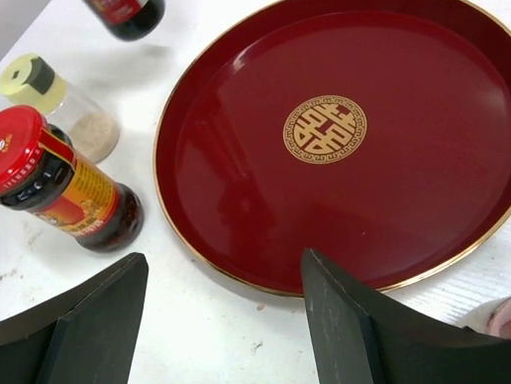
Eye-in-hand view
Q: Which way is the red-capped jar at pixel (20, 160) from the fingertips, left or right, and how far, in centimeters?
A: It's 12.8 cm left.
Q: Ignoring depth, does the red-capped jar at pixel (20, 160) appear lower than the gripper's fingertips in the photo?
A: No.
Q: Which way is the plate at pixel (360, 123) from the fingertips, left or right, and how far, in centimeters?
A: It's 11.0 cm right.
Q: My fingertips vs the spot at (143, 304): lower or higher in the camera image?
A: In the camera image, the fingertips appear higher than the spot at (143, 304).
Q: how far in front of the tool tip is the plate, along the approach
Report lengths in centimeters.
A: Estimated 18.1 cm.
